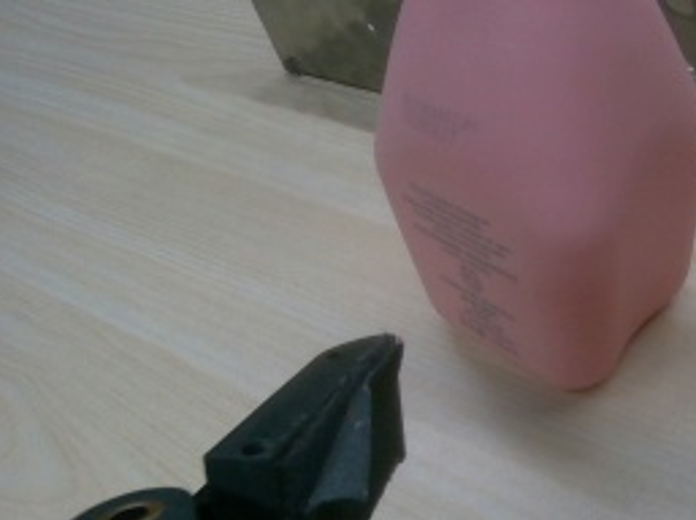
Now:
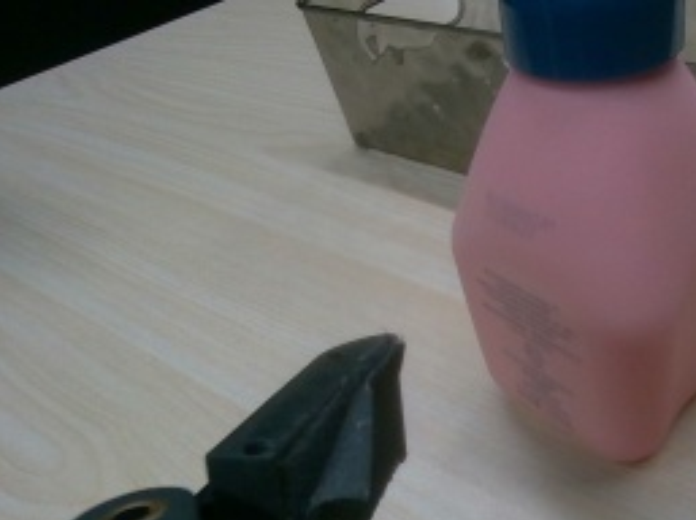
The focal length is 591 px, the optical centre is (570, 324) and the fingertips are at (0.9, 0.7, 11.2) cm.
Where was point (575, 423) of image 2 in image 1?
[520, 351]
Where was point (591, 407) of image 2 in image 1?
[534, 332]
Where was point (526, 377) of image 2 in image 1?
[467, 304]
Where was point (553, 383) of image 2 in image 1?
[494, 308]
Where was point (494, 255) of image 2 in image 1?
[418, 167]
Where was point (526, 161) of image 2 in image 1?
[444, 53]
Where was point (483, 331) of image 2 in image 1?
[419, 257]
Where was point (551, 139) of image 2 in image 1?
[469, 26]
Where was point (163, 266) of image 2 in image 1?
[76, 207]
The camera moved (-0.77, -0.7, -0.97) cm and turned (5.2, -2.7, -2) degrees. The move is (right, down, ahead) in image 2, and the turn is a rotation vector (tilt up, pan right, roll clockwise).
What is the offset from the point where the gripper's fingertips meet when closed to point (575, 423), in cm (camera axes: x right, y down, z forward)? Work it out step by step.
Same point in image 1: (520, 351)
Lens distortion: small
Corrected for the turn = (520, 351) rotated by (-5.2, 2.7, 2) degrees = (546, 404)
Shift in x = 546 - 575 = -29 px
Pixels from centre = 546 - 570 = -24 px
Depth = (focal length * move right - pixels from centre * move ahead) / shift = (591 * (-0.77) - (-24) * (-0.97)) / (-29) = (-455.07 - 23.28) / (-29) = -478.35 / (-29) = 16.5 cm
Right of the camera = (x - centre x) * depth / focal length = (575 - 570) * 16.5 / 591 = 0.1 cm
Down from the camera = (y - centre y) * depth / focal length = (423 - 324) * 16.5 / 591 = 2.8 cm
Offset = (right, down, depth) - fingertips = (0.1, 2.8, 16.5) - (0.9, 0.7, 11.2) = (-0.8, 2.1, 5.3) cm
If I closed now, would that point be between the fingertips? no
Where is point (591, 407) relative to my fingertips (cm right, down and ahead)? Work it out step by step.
Same point in image 1: (534, 332)
Lens distortion: small
Corrected for the turn = (534, 332) rotated by (-5.2, 2.7, 2) degrees = (561, 385)
Shift in x = 561 - 591 = -30 px
Pixels from centre = 561 - 570 = -9 px
Depth = (focal length * move right - pixels from centre * move ahead) / shift = (591 * (-0.77) - (-9) * (-0.97)) / (-30) = (-455.07 - 8.73) / (-30) = -463.8 / (-30) = 15.5 cm
Right of the camera = (x - centre x) * depth / focal length = (591 - 570) * 15.5 / 591 = 0.6 cm
Down from the camera = (y - centre y) * depth / focal length = (407 - 324) * 15.5 / 591 = 2.2 cm
Offset = (right, down, depth) - fingertips = (0.6, 2.2, 15.5) - (0.9, 0.7, 11.2) = (-0.3, 1.5, 4.3) cm
If I closed now, would that point be between the fingertips? no
